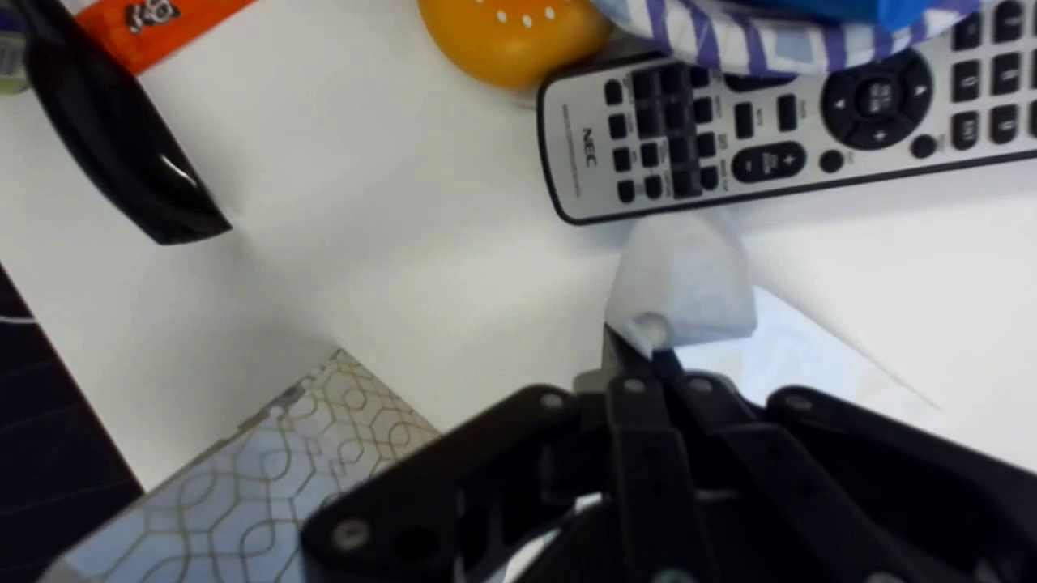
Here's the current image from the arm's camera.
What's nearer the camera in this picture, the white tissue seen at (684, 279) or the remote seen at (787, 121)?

white tissue

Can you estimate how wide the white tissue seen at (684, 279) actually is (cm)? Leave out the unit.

3.8

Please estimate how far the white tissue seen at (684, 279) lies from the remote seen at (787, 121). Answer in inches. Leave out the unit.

2.8

